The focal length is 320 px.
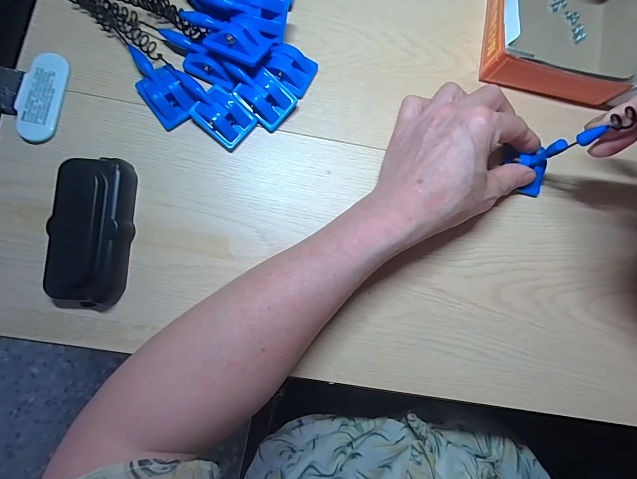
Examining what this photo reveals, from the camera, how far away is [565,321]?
271mm

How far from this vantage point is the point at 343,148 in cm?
27.6

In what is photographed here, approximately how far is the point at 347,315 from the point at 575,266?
0.202 metres

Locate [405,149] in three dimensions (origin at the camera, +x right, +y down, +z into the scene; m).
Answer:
(0.065, -0.067, 0.240)

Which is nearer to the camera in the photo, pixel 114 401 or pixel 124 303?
pixel 114 401

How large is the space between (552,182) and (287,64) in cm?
25.2

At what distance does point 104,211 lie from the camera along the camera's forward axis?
23.5cm

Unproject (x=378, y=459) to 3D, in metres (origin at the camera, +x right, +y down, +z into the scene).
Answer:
(0.051, 0.187, 0.274)

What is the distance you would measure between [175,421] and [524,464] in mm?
402

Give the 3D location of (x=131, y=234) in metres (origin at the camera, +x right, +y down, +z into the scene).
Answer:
(-0.147, -0.004, 0.252)

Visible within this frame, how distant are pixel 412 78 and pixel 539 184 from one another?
14.3 centimetres

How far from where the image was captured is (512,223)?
0.910 ft

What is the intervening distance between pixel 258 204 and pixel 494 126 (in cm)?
18.0

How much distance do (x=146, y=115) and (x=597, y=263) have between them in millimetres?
403

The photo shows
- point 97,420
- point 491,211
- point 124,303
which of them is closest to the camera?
point 97,420

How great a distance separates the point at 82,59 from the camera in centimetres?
26.7

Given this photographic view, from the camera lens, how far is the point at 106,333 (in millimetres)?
245

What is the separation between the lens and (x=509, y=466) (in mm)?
345

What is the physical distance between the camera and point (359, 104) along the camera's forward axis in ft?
0.922

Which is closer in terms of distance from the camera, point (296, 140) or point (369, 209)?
point (369, 209)

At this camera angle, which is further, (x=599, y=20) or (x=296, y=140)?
(x=599, y=20)

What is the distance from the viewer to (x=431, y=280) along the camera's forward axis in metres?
0.267

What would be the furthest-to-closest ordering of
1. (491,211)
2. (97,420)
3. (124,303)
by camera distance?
(491,211)
(124,303)
(97,420)
